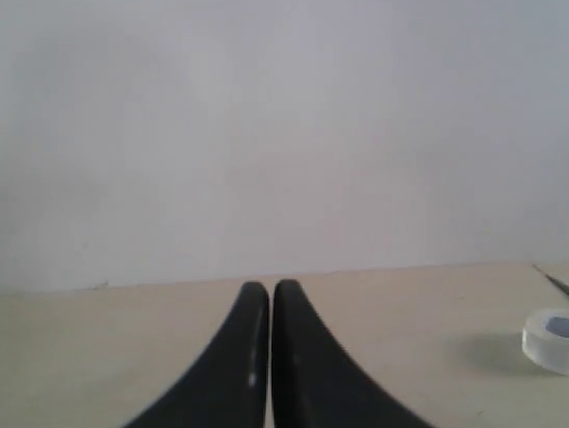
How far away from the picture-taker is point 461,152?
0.677m

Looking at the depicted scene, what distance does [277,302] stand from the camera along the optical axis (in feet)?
0.348

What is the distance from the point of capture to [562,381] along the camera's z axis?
504mm

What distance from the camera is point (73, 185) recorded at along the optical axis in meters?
0.662

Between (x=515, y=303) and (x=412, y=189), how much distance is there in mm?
186

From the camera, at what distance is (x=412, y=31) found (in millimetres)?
616

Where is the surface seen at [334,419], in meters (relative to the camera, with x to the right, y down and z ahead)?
(0.006, 0.026, 0.068)

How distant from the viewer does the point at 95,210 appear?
0.677m

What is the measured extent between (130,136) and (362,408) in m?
0.619

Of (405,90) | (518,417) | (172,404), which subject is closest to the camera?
(172,404)

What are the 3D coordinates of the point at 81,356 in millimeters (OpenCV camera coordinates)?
(-225, 157, 580)

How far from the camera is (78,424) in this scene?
0.475m

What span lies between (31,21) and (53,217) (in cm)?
24.6

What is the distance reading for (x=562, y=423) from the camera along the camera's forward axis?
45.3cm

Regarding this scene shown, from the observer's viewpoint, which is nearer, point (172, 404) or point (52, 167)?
point (172, 404)

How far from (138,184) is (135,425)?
62.8cm

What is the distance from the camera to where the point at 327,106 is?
0.643m

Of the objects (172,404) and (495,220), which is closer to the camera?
(172,404)

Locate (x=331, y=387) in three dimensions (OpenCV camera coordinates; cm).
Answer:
(0.7, 2.5, 7.7)

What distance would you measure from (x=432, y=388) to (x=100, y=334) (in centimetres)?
37.9

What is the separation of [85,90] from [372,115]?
35.8cm

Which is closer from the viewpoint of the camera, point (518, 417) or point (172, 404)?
point (172, 404)

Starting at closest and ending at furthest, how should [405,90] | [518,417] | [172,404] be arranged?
[172,404] < [518,417] < [405,90]
